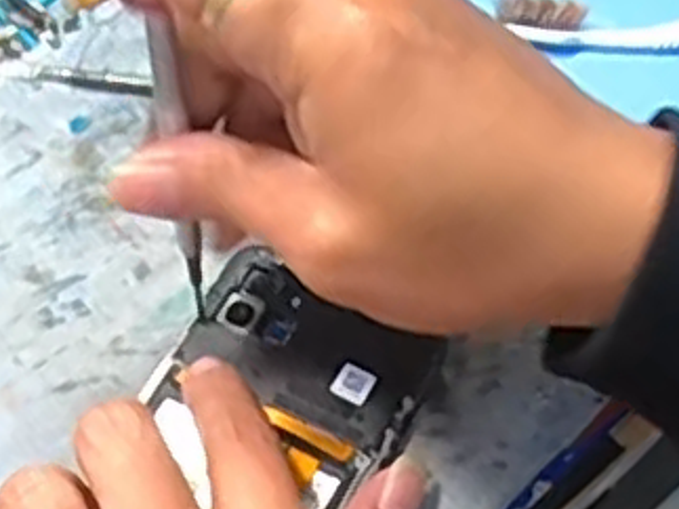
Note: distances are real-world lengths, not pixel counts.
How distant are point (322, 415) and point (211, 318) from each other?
4.6 centimetres

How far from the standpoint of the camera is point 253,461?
29.1 cm

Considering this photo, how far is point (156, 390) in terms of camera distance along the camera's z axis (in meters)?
0.341

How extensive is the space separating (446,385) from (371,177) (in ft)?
0.373

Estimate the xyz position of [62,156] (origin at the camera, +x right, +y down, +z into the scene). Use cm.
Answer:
(-9.1, -3.2, 39.3)

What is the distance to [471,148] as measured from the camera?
253mm

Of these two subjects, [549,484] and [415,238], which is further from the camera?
[549,484]

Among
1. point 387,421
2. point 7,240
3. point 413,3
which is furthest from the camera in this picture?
point 7,240

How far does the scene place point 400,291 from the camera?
0.886 ft

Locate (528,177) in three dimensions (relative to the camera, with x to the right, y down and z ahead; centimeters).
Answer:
(4.1, -1.7, 25.6)

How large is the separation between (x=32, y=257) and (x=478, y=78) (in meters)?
0.174

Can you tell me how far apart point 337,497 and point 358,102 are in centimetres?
12.3

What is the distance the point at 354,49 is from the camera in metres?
0.245

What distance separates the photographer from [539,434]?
0.341 metres

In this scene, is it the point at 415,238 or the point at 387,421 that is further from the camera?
the point at 387,421

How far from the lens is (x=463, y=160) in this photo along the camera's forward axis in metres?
0.253

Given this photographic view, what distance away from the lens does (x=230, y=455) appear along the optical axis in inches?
11.63

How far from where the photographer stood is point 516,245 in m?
0.263

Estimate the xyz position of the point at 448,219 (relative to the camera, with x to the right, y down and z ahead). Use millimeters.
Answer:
(24, -8, 259)

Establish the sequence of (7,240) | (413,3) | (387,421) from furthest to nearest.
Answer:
1. (7,240)
2. (387,421)
3. (413,3)

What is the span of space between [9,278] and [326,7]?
0.168m

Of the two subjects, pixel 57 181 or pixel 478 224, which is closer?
pixel 478 224

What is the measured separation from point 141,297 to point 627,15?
21.0 centimetres
